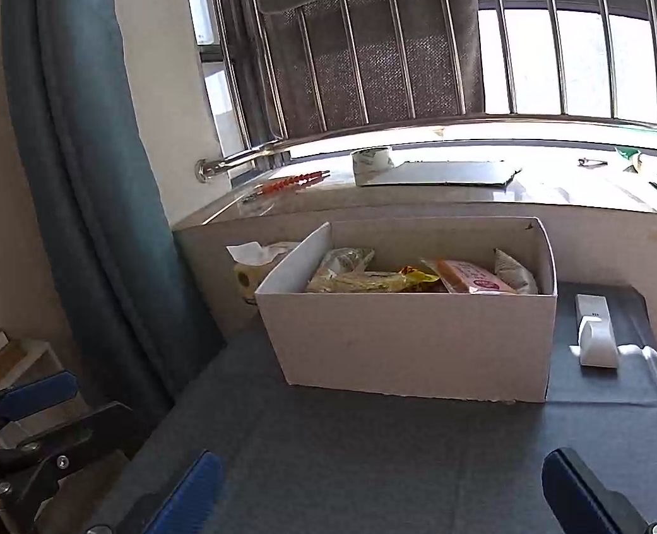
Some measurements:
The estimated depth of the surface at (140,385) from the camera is 81.5 cm.
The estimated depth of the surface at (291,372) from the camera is 42.1 cm.
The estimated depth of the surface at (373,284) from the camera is 39.9 cm.
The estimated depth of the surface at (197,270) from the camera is 83.6 cm.
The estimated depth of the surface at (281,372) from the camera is 45.8 cm.
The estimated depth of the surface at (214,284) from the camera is 83.1 cm.
